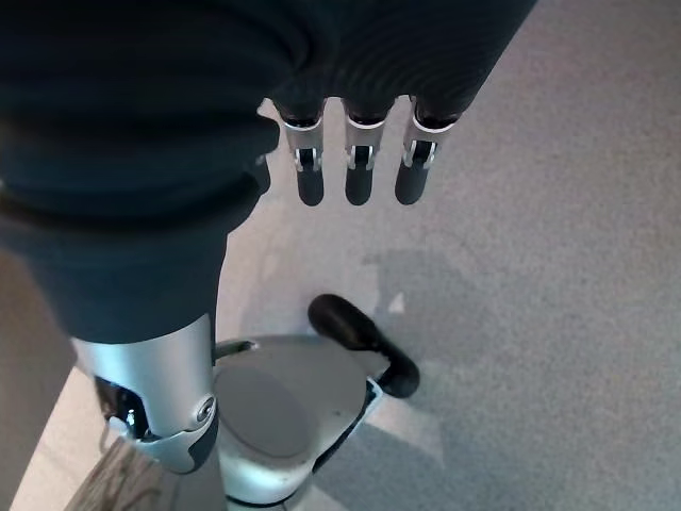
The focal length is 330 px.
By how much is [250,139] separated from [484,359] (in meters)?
0.495

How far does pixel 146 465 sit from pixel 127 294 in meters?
0.126

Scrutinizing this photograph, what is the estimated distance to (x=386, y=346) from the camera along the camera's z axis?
1.622 ft

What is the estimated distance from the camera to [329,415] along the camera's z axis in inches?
9.56

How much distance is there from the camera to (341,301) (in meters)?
0.524

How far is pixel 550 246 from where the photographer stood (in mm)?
473

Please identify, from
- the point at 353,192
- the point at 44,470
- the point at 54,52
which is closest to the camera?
the point at 54,52

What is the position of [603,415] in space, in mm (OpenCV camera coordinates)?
(359, 185, 431)

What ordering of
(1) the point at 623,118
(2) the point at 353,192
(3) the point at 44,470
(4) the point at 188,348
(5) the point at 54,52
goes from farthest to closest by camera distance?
(3) the point at 44,470, (1) the point at 623,118, (2) the point at 353,192, (4) the point at 188,348, (5) the point at 54,52

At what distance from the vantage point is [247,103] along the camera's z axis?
6.5 centimetres

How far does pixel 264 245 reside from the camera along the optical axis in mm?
577

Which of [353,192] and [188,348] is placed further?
[353,192]

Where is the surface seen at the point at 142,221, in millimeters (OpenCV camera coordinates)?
(-35, -10, 65)

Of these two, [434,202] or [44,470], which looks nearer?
[434,202]

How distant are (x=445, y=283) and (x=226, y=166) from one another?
0.478m

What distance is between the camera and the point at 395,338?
50.7 cm

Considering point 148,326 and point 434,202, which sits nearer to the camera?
point 148,326

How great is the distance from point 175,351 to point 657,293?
1.919 ft

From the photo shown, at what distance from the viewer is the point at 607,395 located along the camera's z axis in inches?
17.07

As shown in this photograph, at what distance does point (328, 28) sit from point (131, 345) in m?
0.087

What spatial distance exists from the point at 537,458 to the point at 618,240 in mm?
311

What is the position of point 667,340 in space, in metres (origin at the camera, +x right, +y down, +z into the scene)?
(0.439, 0.087, 0.425)

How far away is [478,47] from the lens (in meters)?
0.077
